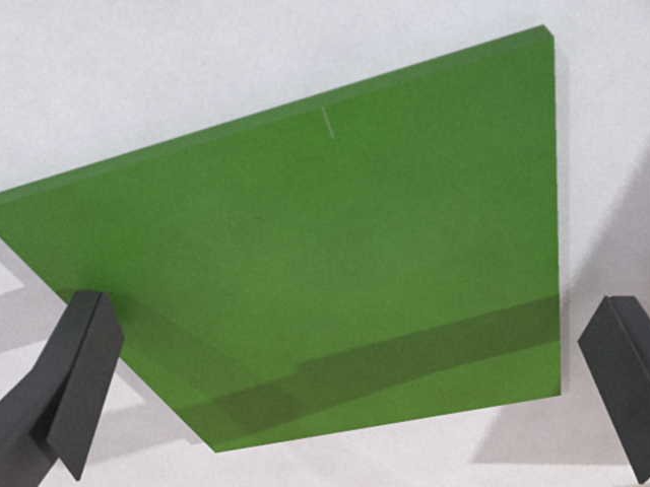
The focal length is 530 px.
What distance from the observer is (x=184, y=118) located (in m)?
0.091

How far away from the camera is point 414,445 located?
0.176 metres

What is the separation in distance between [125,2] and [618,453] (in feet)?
0.650

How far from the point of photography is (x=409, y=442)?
175 mm

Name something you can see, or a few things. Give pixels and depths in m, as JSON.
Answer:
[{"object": "tile", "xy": [327, 251], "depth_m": 0.107}]

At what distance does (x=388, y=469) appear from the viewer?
188 mm

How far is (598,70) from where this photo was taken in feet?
0.287

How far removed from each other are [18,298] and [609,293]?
138mm

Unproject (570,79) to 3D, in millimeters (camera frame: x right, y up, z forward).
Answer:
(41, 27, 88)

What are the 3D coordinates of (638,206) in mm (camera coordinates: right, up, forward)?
(63, 7, 108)

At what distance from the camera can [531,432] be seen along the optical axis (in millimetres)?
172

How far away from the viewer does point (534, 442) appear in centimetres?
17.6

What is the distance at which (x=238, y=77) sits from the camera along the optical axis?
87mm
